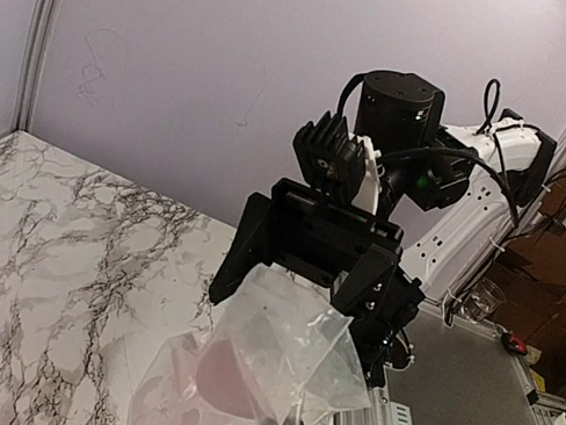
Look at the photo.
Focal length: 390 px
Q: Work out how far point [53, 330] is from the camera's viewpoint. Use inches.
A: 15.2 inches
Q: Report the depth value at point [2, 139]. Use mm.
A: 620 millimetres
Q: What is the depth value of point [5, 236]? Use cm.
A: 45.3 centimetres
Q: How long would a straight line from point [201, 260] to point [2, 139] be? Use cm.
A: 46.9 centimetres
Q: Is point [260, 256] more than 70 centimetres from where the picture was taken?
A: no
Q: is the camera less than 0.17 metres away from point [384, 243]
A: no
